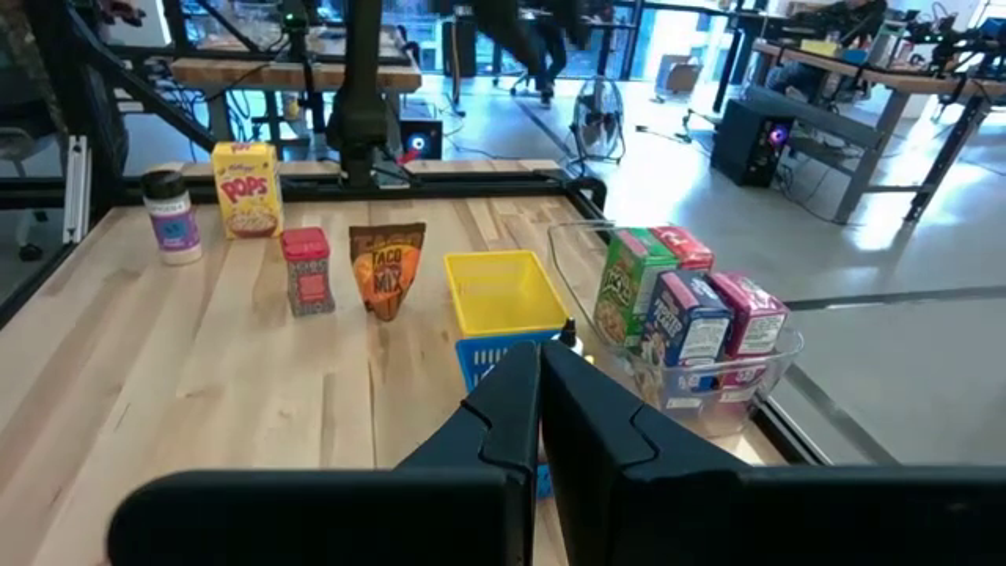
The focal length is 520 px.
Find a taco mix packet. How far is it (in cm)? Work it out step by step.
Pixel: (385, 246)
Edges: (354, 274), (416, 271)
Size in pixels = √((416 − 354)² + (274 − 271)²) = 62 px
Actual size ≈ 6.6 cm
Depth = focal length × actual size / size in pixels = 520 × 6.6 / 62 = 55.4 cm
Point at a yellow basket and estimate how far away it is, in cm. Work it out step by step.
Pixel: (505, 296)
Edges: (452, 296), (553, 287)
Size in pixels = √((553 − 452)² + (296 − 287)²) = 101 px
Actual size ≈ 12.2 cm
Depth = focal length × actual size / size in pixels = 520 × 12.2 / 101 = 62.8 cm
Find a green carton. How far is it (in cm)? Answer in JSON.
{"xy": [640, 258], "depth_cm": 49.6}
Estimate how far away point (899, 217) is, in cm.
312.9
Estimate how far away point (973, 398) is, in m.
1.82
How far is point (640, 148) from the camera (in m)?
3.86
